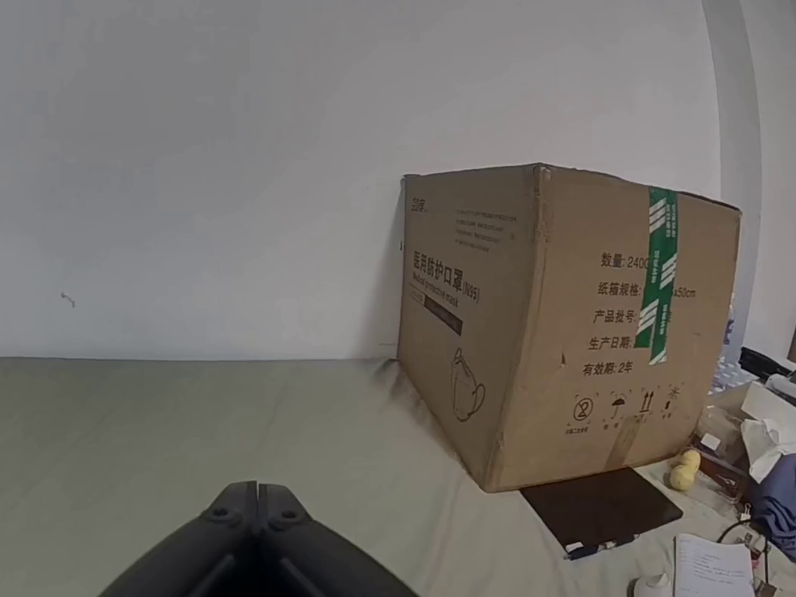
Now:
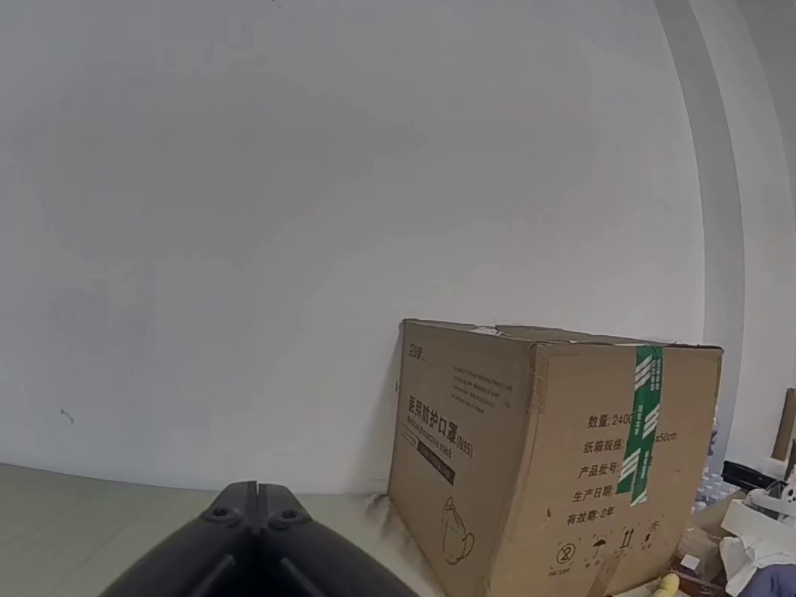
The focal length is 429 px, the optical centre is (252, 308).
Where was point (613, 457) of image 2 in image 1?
[629, 304]
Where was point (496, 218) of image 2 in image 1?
[498, 74]
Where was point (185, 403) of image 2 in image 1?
[184, 272]
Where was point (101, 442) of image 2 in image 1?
[103, 322]
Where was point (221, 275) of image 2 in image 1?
[211, 138]
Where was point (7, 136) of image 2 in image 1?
out of view
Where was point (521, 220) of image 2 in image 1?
[525, 77]
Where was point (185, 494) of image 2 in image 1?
[191, 366]
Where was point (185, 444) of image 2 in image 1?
[187, 315]
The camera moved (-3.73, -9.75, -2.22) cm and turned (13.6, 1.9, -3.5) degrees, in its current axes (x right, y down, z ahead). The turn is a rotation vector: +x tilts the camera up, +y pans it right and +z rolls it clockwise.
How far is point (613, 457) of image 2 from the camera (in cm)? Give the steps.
In image 1: (629, 304)
Lens distortion: too large to triangulate
Depth by eye ≈ 50.8 cm
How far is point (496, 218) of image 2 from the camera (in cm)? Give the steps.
In image 1: (498, 74)
Lens distortion: too large to triangulate
Depth by eye ≈ 111.5 cm
